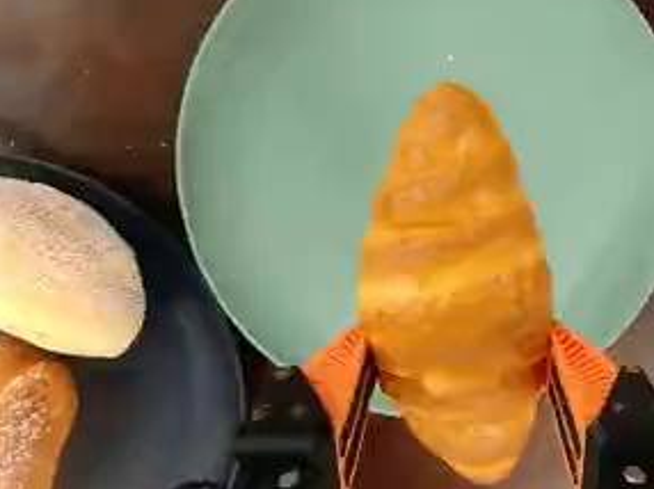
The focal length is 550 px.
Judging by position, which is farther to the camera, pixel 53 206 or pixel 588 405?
pixel 53 206

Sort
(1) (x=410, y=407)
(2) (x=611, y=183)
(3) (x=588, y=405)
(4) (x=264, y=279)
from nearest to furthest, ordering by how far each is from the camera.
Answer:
(3) (x=588, y=405) < (1) (x=410, y=407) < (2) (x=611, y=183) < (4) (x=264, y=279)

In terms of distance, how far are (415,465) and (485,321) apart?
0.188 m

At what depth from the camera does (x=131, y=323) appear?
0.296 m

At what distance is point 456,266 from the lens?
154 mm

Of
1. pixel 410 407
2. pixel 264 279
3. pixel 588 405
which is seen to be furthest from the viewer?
pixel 264 279

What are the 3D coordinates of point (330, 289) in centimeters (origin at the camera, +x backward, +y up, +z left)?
(-28.9, -2.3, -0.3)

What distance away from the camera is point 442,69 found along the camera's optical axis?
0.262 metres

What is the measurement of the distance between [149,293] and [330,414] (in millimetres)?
196

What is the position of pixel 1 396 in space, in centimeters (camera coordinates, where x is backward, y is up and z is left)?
(-29.2, -7.1, 14.7)

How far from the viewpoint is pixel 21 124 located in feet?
1.062

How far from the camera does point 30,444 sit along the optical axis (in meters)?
0.291

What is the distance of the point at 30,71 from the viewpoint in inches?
12.59

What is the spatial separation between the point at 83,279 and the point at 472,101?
0.202 metres

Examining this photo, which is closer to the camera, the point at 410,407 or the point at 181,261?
the point at 410,407

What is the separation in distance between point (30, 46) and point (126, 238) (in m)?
0.107

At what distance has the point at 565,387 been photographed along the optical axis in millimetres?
146

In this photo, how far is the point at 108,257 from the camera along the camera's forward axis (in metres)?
0.290

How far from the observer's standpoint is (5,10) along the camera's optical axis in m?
0.318

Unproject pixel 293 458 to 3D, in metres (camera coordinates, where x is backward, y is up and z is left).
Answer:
(-0.128, -0.049, 0.007)

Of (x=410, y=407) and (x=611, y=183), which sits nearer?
(x=410, y=407)

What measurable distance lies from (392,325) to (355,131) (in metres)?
0.138

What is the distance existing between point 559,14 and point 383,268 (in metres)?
0.173
